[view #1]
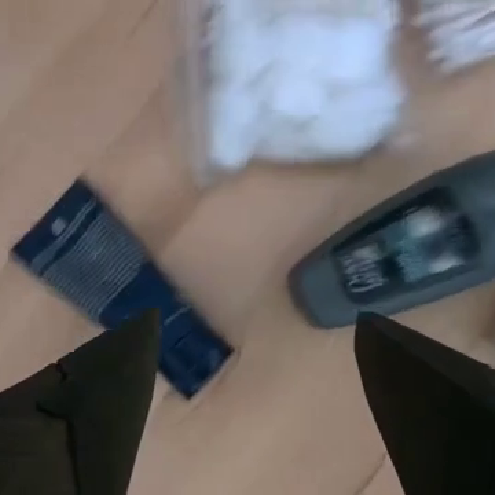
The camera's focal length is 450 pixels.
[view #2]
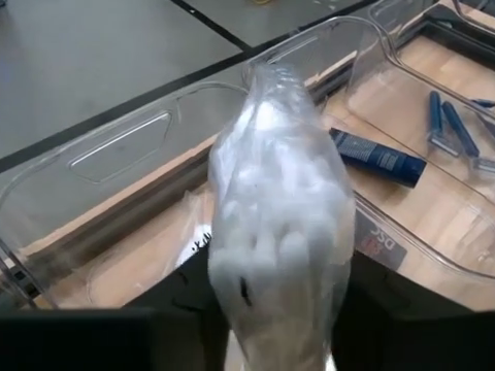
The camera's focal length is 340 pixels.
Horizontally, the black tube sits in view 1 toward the left.
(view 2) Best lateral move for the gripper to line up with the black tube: right.
